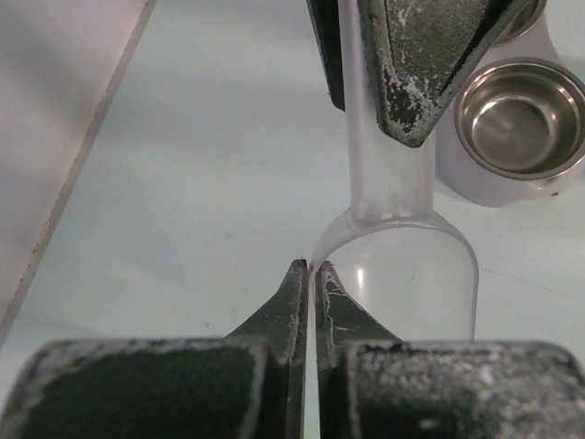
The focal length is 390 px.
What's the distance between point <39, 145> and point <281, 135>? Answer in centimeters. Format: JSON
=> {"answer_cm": 30.5}
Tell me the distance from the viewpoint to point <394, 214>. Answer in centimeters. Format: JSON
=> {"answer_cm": 12.4}
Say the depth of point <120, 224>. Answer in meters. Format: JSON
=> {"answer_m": 0.515}
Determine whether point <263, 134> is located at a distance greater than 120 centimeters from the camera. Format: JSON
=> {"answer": false}
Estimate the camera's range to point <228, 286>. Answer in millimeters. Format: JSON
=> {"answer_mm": 462}
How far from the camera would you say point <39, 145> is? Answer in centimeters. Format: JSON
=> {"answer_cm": 51.5}
